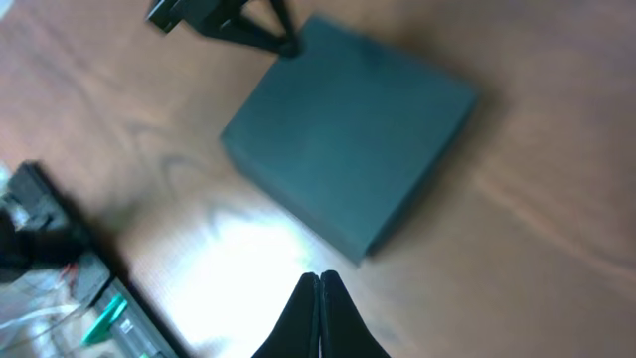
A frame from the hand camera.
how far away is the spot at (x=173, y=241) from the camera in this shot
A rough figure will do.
Roughly 18 inches

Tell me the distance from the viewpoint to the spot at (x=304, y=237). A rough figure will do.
Roughly 16 inches

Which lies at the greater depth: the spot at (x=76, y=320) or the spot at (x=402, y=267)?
The spot at (x=76, y=320)

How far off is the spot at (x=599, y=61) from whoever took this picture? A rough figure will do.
Roughly 13 inches

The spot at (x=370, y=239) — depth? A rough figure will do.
Roughly 12 inches

